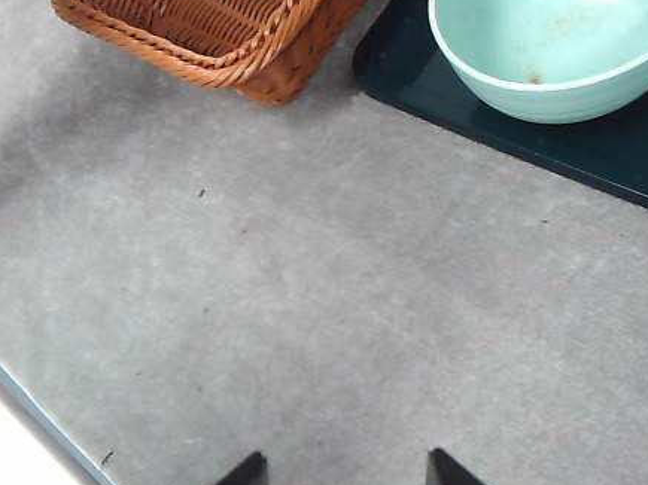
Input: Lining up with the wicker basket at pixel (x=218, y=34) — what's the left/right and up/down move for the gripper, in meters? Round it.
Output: 0.08 m left and 0.08 m up in the gripper's own frame.
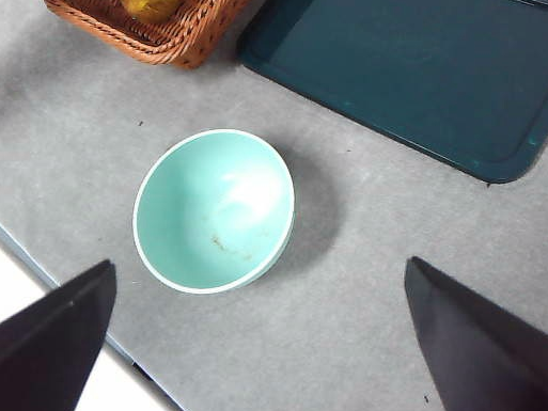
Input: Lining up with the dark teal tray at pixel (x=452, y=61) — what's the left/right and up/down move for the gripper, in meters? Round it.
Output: 0.15 m right and 0.01 m up in the gripper's own frame.
